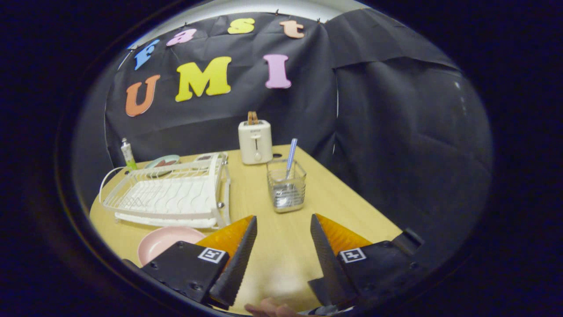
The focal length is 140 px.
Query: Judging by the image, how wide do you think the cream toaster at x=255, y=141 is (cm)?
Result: approximately 11.6 centimetres
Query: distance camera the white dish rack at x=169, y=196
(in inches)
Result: approximately 12.0 inches
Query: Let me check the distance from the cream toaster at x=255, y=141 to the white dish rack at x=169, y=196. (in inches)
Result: approximately 14.4 inches
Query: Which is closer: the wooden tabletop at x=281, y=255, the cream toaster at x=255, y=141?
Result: the wooden tabletop
